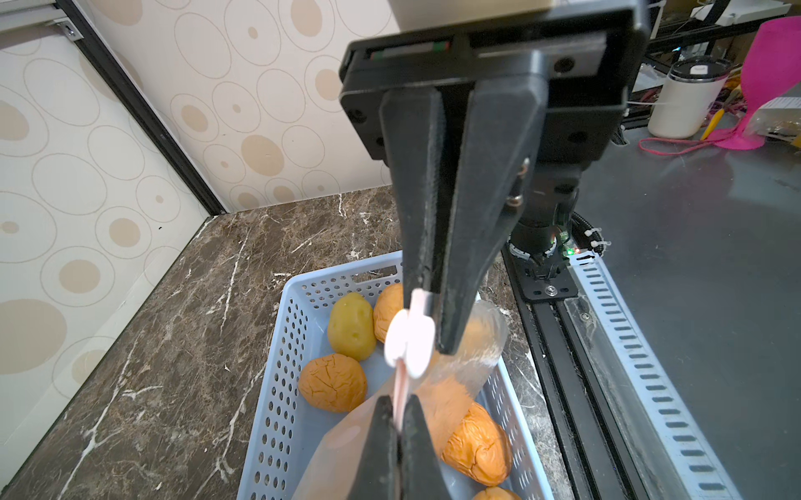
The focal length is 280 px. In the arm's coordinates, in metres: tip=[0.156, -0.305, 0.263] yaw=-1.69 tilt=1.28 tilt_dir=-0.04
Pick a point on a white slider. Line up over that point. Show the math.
White slider: pixel (410, 341)
Going straight down, the gripper lands at: (397, 407)
Offset right in the image ≈ 0.010 m
Offset up in the image ≈ 0.009 m
Image right, in the arm's axes = (cos(yaw), sin(yaw)) = (cos(-1.69), sin(-1.69)) = (-0.119, -0.993)
Image up, in the arm's axes = (-sin(yaw), cos(yaw)) = (0.993, -0.119)
Move = offset right * image right + offset up * image up = 0.010 * (-0.119, -0.993) + 0.009 * (0.993, -0.119) = (0.008, -0.011) m
Target = tip + move = (0.156, -0.305) + (0.008, -0.011) = (0.164, -0.316) m
Distance to move = sqrt(0.008^2 + (-0.011)^2) = 0.014 m
Lined up already (within 0.02 m)? 0.014 < 0.02, so yes
